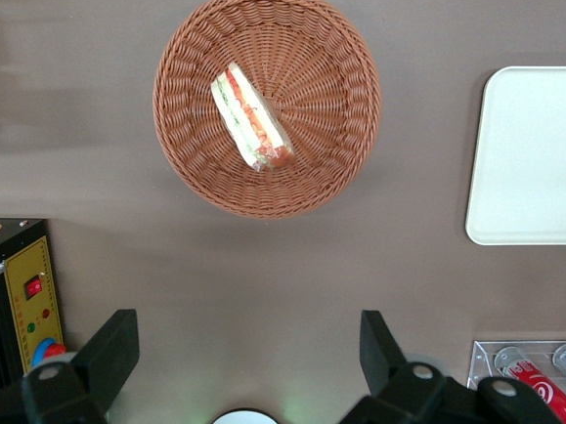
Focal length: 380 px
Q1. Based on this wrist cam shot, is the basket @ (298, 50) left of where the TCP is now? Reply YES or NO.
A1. NO

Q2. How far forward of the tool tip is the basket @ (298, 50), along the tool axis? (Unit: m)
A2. Around 0.376 m forward.

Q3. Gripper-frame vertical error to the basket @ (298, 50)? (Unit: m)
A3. It's 0.185 m up in the gripper's frame.

